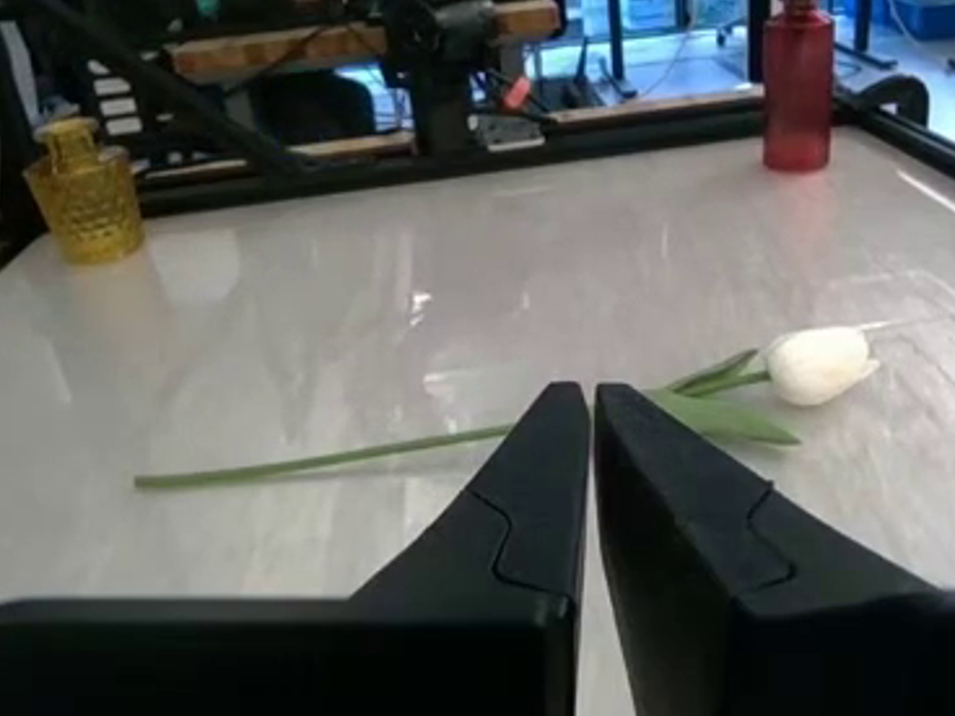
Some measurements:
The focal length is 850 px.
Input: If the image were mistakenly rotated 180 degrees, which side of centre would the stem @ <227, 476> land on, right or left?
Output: right
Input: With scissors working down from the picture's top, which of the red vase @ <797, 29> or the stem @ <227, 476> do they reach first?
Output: the red vase
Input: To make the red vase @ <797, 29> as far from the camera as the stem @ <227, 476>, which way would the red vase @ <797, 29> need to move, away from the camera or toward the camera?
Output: toward the camera
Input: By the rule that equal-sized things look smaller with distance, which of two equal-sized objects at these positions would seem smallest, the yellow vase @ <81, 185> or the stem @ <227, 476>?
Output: the yellow vase
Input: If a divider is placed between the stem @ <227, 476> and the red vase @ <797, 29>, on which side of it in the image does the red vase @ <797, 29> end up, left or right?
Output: right
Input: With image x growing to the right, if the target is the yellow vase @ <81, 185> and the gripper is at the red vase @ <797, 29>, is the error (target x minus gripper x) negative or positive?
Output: negative
